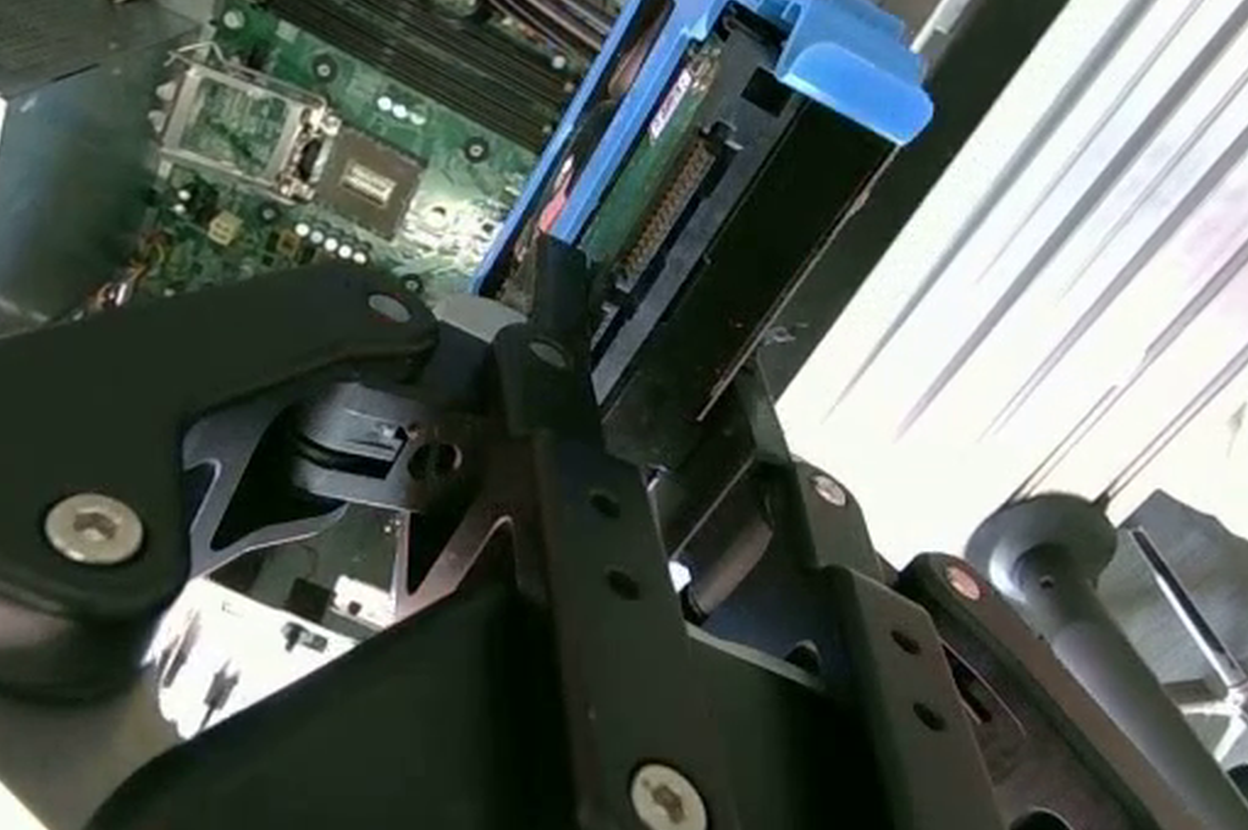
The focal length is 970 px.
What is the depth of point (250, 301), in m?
0.099
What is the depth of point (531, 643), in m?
0.078
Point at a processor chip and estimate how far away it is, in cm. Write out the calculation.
Location: (370, 184)
Edges: (325, 161), (410, 204)
Size in pixels = sqrt((410 - 325)**2 + (204 - 161)**2) = 95 px
Physical size ~ 4.3 cm
Distance from the camera = focal length * physical size / size in pixels = 970 * 4.3 / 95 = 43.9 cm
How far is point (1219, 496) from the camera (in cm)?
75.8
